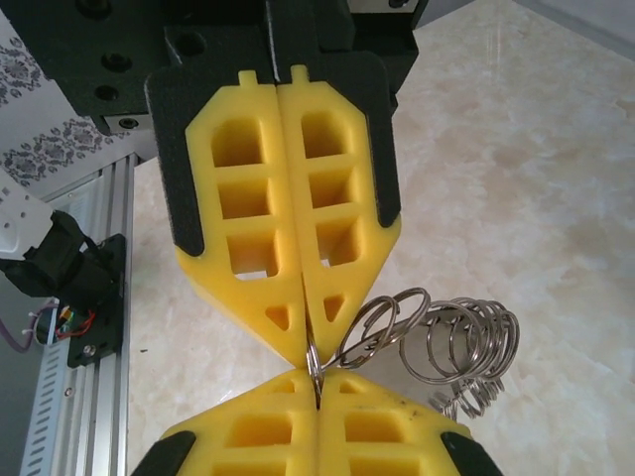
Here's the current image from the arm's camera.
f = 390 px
Question: Judging from the image, how far is pixel column 121, row 330 from pixel column 201, row 153 (centimeters)?
Answer: 47.9

Question: Pixel column 588, row 366 closer than 20 cm to the lens? Write 1 for yes and 0 for no.
Answer: 0

Question: Order pixel column 121, row 330 and pixel column 198, row 420 by distance to the camera: which is closest?
Answer: pixel column 198, row 420

Question: Answer this for the image: pixel column 303, row 214 closer to the camera than pixel column 575, row 201? Write 1 for yes and 0 for no.
Answer: 1

Question: depth of pixel column 201, row 153
I need it in centimeters.
Answer: 7.8

Question: How far does pixel column 209, row 443 lie from the point of view of this shot (centimeters)?
Answer: 6.1

